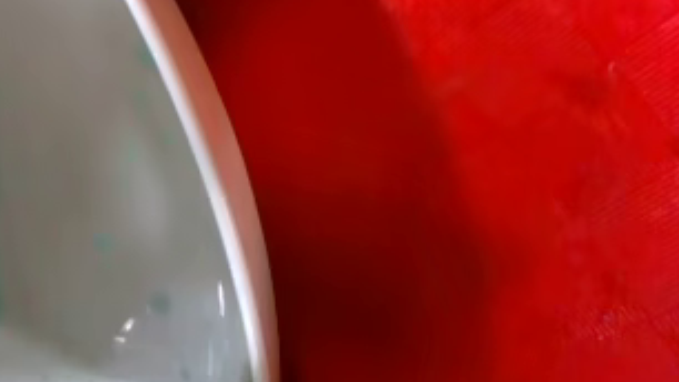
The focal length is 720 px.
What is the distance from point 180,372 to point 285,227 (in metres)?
0.028

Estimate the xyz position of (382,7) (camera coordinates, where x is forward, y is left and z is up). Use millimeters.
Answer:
(79, -5, 20)

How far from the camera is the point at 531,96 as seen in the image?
78 millimetres

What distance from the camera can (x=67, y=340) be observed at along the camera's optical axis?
106 mm

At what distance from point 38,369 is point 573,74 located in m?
0.088

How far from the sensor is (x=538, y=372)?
8.7cm

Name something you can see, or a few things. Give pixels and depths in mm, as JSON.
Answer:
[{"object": "tray", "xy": [626, 105], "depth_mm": 75}]

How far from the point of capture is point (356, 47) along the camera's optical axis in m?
0.081

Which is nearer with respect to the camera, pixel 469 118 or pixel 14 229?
pixel 469 118

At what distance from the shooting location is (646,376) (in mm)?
84

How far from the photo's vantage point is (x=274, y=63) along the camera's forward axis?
84 mm

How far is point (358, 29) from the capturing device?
0.080 metres

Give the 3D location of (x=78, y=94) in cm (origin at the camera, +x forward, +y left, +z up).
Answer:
(9.1, 3.4, 1.3)

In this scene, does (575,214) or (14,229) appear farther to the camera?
(14,229)

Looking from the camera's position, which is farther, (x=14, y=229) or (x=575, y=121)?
(x=14, y=229)

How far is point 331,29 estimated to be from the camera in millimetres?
81
